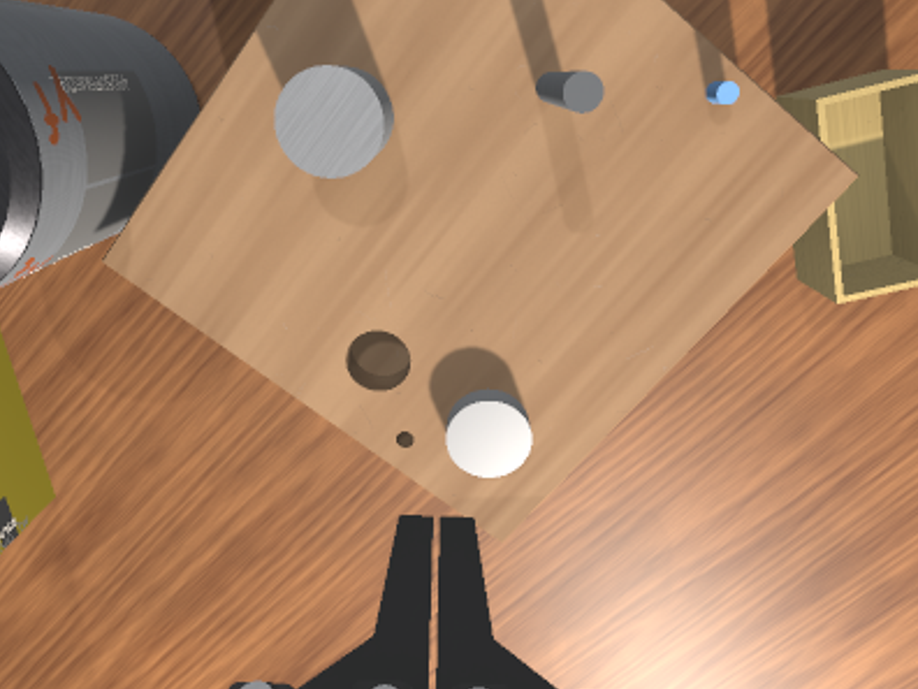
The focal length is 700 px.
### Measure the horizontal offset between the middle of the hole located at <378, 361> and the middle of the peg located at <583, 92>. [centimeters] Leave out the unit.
9

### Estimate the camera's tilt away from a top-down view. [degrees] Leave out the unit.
22

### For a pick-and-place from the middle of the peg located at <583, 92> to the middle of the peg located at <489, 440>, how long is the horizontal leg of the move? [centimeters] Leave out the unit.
10

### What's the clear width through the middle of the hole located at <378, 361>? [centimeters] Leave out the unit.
2

